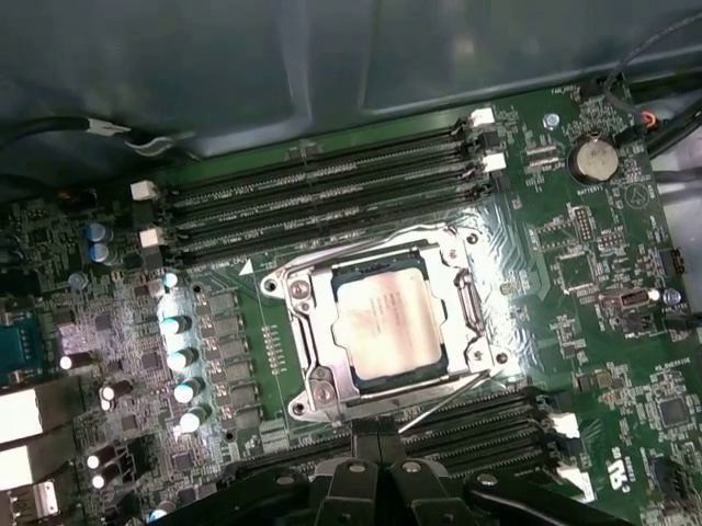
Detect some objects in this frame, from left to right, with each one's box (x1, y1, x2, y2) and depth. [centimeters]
1. green motherboard: [1, 84, 702, 525]; 19.2 cm
2. cylindrical capacitor: [59, 352, 94, 370]; 17.6 cm
3. cylindrical capacitor: [67, 272, 89, 291]; 18.8 cm
4. cylindrical capacitor: [86, 445, 116, 469]; 17.7 cm
5. cylindrical capacitor: [86, 222, 112, 243]; 18.4 cm
6. cylindrical capacitor: [89, 243, 117, 265]; 18.3 cm
7. cylindrical capacitor: [91, 464, 121, 490]; 17.7 cm
8. cylindrical capacitor: [100, 380, 133, 402]; 17.6 cm
9. cylindrical capacitor: [149, 501, 177, 523]; 18.4 cm
10. cylindrical capacitor: [160, 316, 192, 335]; 18.3 cm
11. cylindrical capacitor: [162, 272, 182, 288]; 18.4 cm
12. cylindrical capacitor: [167, 347, 197, 373]; 18.2 cm
13. cylindrical capacitor: [173, 378, 204, 404]; 18.1 cm
14. black memory slot: [173, 153, 463, 226]; 19.3 cm
15. black memory slot: [179, 170, 464, 242]; 19.7 cm
16. cylindrical capacitor: [180, 405, 211, 433]; 18.1 cm
17. metal CPU socket bracket: [261, 224, 511, 422]; 18.7 cm
18. black cable: [603, 11, 702, 124]; 17.3 cm
19. cylindrical capacitor: [663, 288, 683, 307]; 20.2 cm

